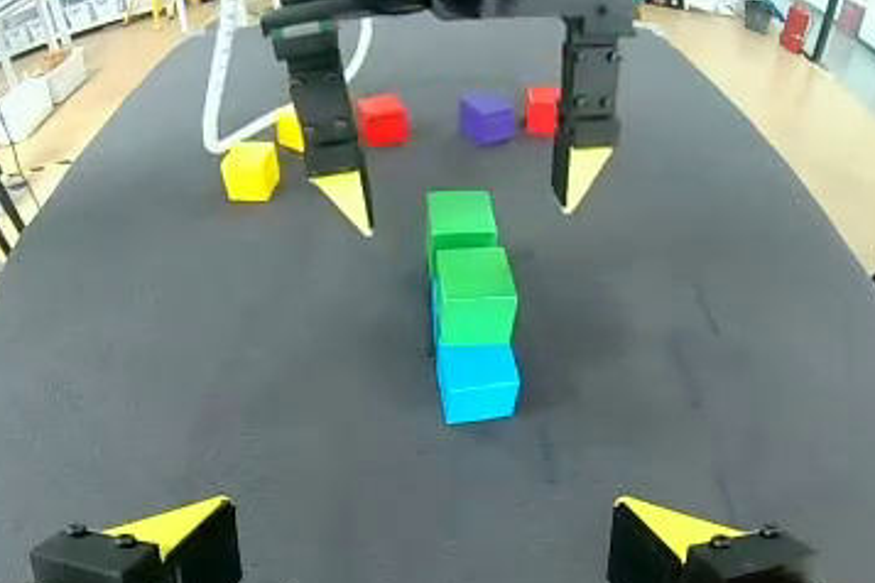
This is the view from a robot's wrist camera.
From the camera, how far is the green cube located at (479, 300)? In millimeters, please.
approx. 201 millimeters

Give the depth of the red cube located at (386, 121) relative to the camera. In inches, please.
approx. 14.3 inches

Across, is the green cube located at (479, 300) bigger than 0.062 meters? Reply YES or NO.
NO

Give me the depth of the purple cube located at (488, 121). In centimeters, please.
approx. 36.4 centimeters

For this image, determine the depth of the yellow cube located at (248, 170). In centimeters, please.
approx. 31.7 centimeters

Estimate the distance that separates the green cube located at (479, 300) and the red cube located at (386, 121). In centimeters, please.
approx. 22.3 centimeters

